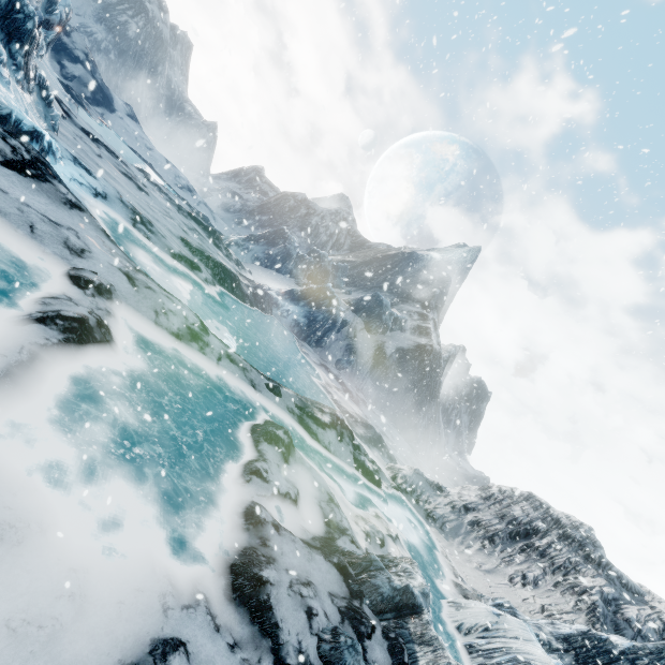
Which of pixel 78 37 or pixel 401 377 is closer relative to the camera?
pixel 401 377

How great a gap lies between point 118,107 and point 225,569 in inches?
2701

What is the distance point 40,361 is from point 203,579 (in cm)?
352

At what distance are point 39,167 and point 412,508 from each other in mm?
17880

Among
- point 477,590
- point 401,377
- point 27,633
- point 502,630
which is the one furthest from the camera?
point 401,377

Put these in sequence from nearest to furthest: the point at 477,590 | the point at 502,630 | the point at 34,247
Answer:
the point at 34,247 < the point at 502,630 < the point at 477,590

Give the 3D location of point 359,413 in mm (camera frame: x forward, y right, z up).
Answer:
(22731, 1841, -5374)

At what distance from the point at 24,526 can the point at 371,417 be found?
27.2 m

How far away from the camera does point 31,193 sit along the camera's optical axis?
25.2ft

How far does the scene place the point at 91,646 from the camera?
2726mm

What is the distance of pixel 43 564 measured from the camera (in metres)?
2.94

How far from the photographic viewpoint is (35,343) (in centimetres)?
470

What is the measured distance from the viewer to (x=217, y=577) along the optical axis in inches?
165

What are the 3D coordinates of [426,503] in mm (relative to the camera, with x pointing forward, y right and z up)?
(16445, 4516, -8201)

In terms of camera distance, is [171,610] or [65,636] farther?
[171,610]

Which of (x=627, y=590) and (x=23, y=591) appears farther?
(x=627, y=590)

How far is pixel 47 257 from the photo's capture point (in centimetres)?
680

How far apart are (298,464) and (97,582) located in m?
5.87

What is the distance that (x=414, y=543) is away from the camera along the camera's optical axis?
41.1 ft

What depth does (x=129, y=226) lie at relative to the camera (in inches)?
546

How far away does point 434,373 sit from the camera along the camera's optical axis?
42.3 metres

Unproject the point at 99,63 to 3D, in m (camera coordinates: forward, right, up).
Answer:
(75.30, -51.22, 59.07)

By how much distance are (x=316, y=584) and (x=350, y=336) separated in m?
33.5
